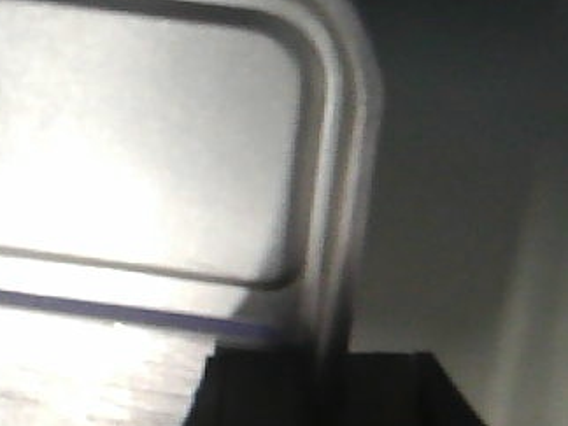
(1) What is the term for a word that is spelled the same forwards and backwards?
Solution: Such a word is called a palindrome.
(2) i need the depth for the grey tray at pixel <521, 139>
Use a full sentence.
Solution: In camera coordinates, the grey tray at pixel <521, 139> has a depth of 27.2 cm.
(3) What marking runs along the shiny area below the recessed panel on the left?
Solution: A straight purple-blue line runs across it.
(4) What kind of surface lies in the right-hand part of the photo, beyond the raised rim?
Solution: A plain, dark grey surface
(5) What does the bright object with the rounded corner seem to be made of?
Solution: Shiny metal
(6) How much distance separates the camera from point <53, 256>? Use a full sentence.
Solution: Looking through the camera, point <53, 256> is about 13.5 cm away.
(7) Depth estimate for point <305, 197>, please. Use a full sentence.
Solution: Point <305, 197> sits 12.1 cm from the camera.
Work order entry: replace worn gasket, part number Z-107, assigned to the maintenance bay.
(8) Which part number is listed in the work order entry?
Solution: Z-107
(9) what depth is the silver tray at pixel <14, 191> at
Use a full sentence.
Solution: In camera coordinates, the silver tray at pixel <14, 191> has a depth of 13.3 cm.
